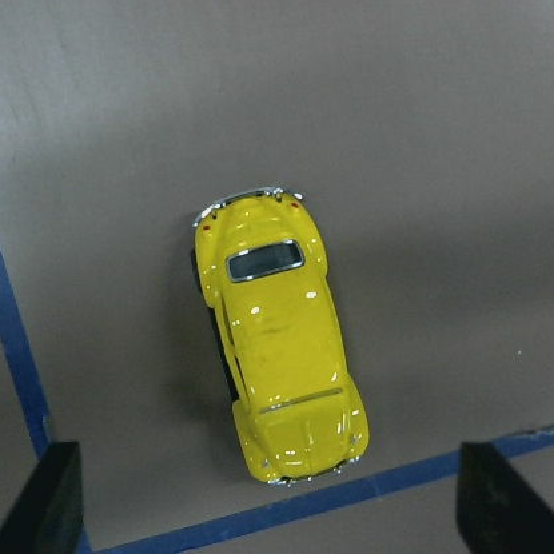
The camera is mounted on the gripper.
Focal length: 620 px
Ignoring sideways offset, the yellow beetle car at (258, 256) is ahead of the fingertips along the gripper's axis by 5.1 centimetres.
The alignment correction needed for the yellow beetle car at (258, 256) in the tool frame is 0.2 centimetres to the right and 4.5 centimetres up.
